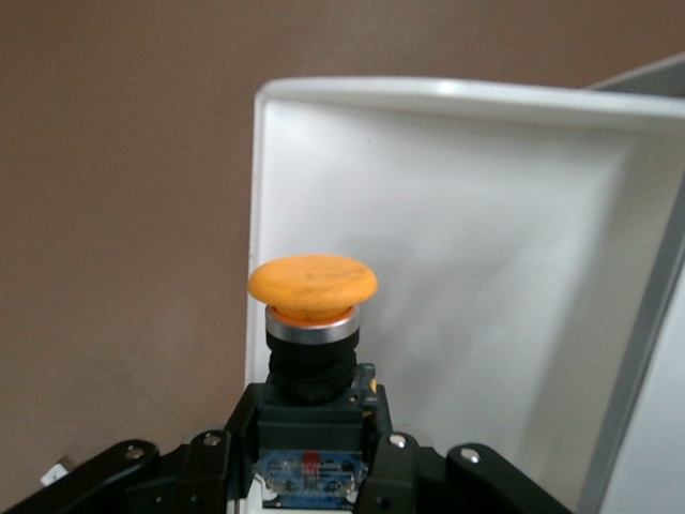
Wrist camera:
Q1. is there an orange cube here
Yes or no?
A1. No

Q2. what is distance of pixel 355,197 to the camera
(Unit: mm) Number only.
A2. 203

